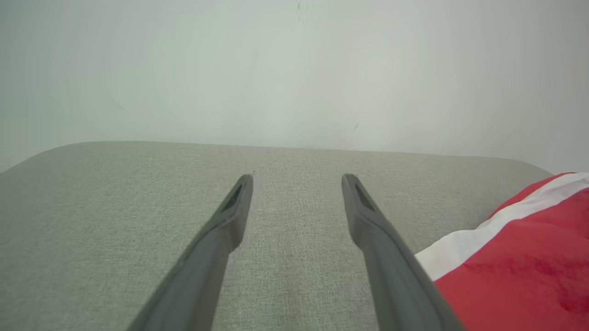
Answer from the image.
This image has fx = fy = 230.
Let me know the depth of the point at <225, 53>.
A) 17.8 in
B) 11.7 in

A

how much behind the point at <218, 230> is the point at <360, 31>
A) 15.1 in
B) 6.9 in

A

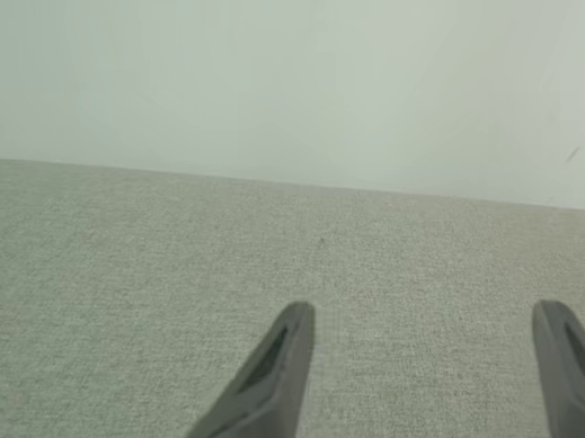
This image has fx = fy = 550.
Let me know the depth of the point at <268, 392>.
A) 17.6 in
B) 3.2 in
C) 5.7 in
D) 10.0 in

B

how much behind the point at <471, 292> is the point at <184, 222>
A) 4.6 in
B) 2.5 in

B

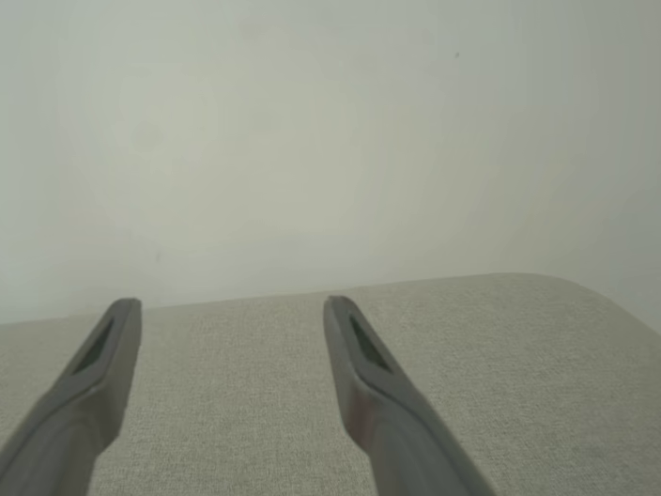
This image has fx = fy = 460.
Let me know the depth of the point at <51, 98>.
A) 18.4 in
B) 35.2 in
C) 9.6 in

A

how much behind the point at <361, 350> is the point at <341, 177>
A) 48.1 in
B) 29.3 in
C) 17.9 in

C

